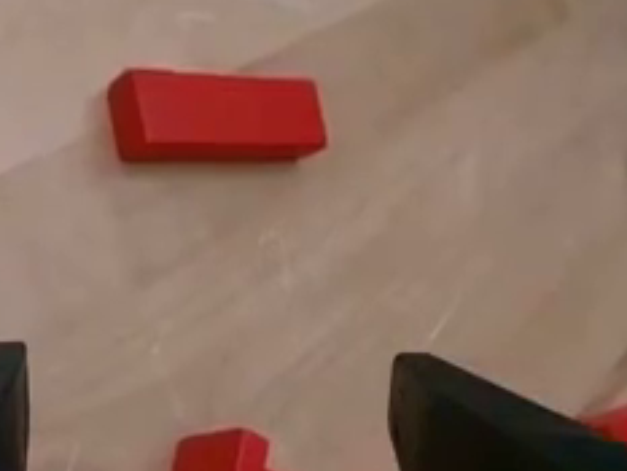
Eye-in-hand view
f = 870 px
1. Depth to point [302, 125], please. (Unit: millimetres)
approx. 299 mm
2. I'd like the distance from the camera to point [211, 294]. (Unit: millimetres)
approx. 271 mm
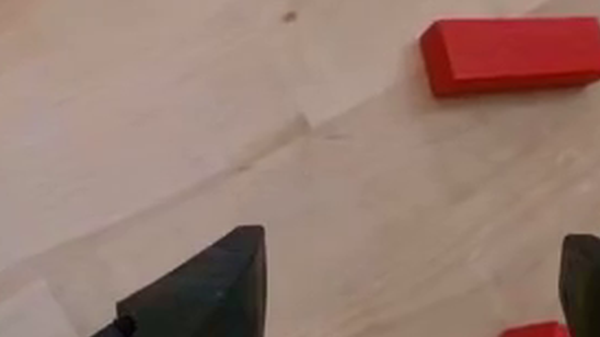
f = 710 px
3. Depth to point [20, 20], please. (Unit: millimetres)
approx. 214 mm
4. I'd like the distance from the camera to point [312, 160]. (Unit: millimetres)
approx. 232 mm
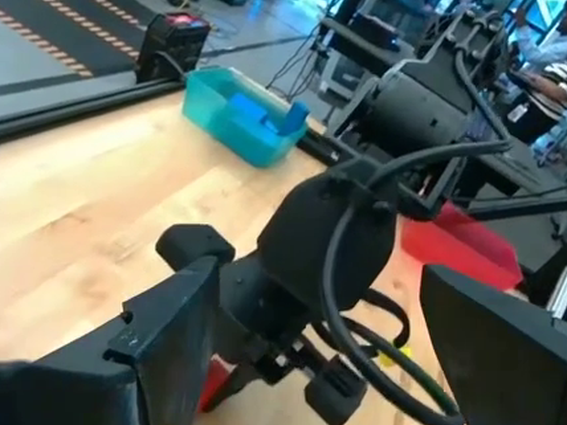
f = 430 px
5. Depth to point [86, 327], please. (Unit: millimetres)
approx. 347 mm
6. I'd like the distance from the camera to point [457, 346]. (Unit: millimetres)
approx. 90 mm
